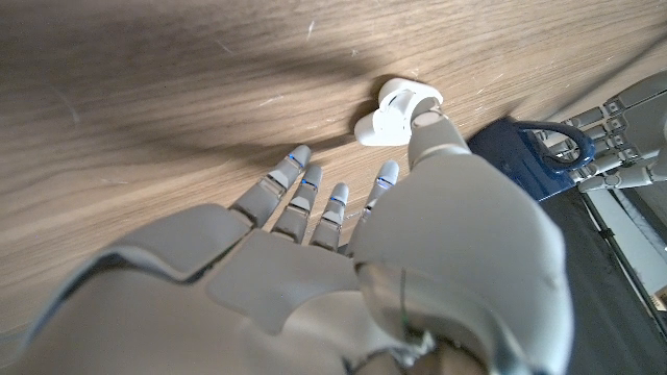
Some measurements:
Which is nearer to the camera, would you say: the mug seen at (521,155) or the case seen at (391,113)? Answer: case
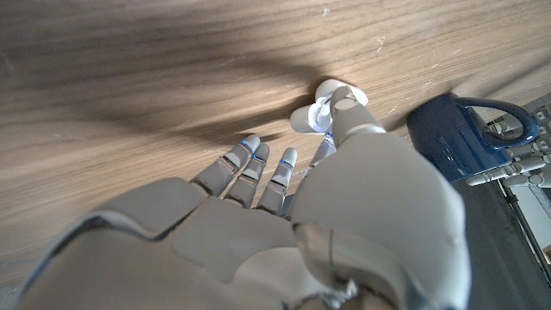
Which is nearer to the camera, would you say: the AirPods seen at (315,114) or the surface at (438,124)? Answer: AirPods seen at (315,114)
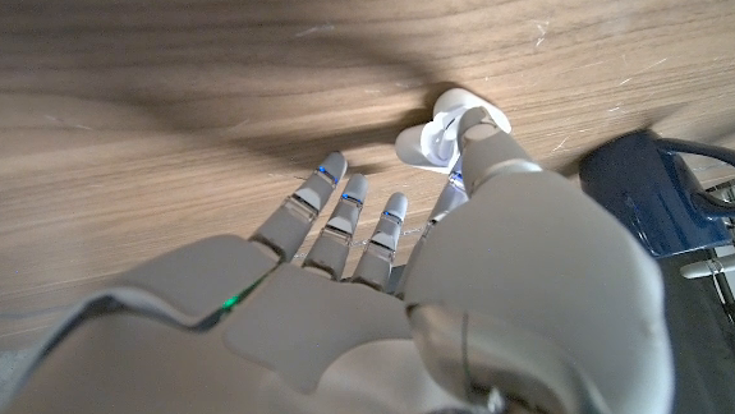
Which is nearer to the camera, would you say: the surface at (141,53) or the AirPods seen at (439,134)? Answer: surface at (141,53)
